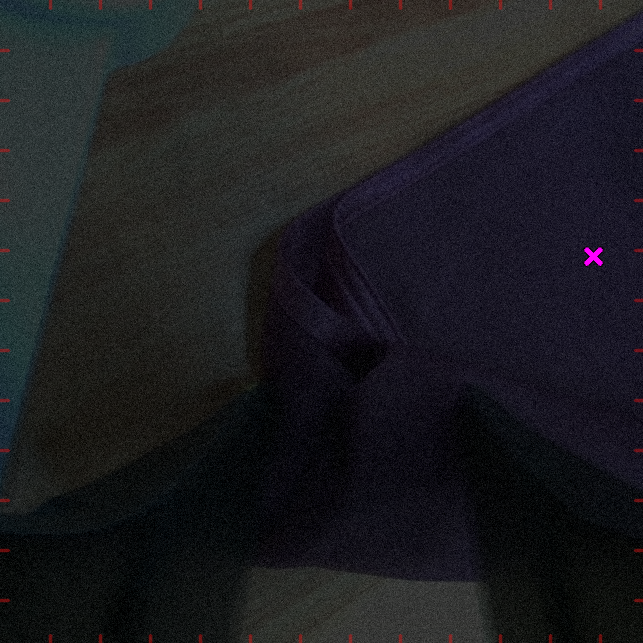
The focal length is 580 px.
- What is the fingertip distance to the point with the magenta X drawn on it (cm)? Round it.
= 10
